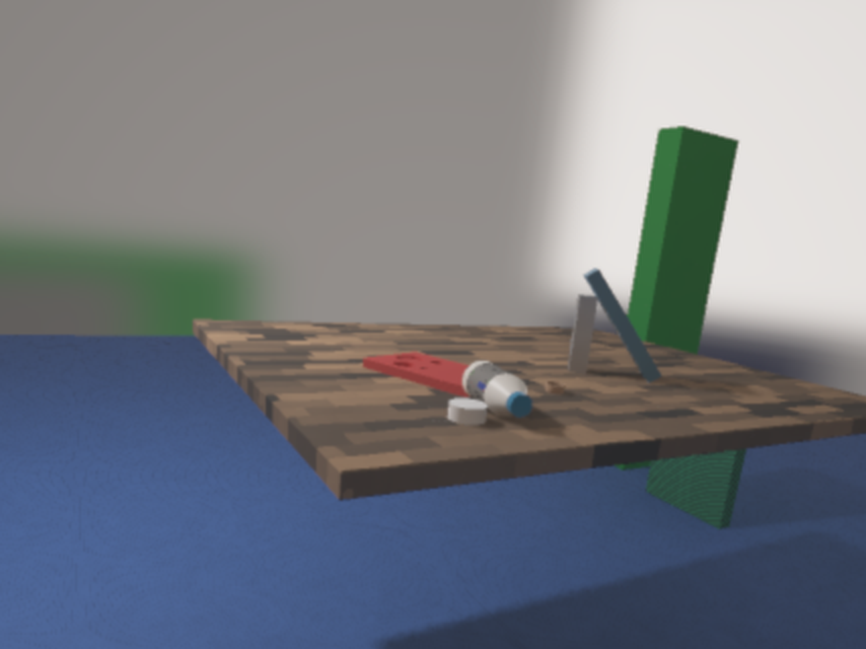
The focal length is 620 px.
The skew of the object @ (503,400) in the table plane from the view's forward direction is 19 deg.
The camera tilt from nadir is 82 deg.
